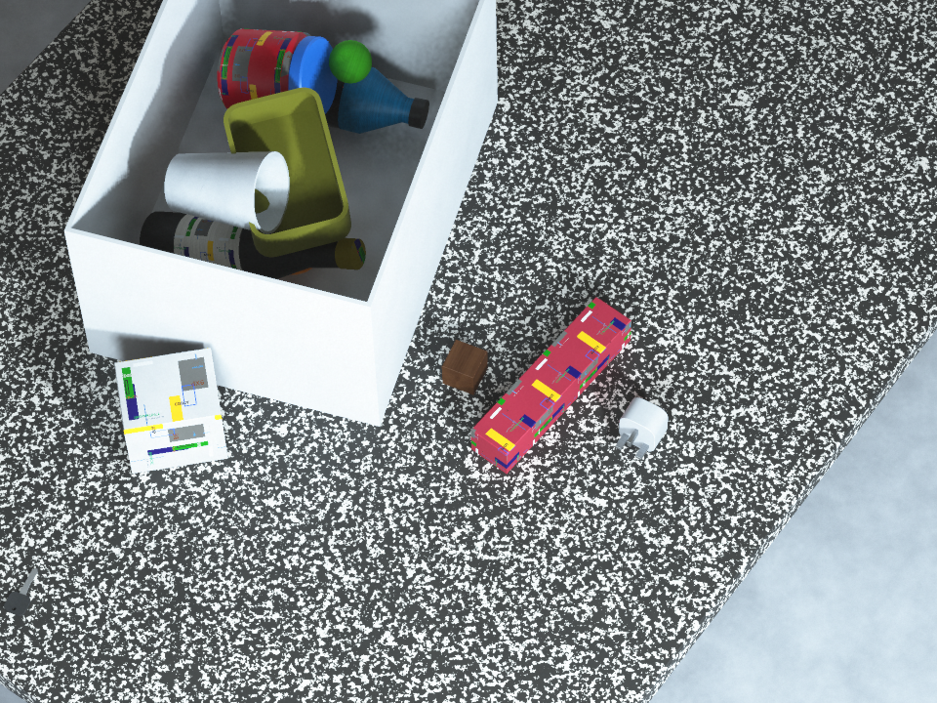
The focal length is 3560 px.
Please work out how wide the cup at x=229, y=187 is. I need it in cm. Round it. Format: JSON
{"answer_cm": 7}
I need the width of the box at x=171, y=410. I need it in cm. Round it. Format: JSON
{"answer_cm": 9}
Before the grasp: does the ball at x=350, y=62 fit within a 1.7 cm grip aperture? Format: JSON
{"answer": false}
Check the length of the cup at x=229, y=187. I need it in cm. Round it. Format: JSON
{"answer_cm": 12}
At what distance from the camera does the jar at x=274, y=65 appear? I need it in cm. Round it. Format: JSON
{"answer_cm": 349}
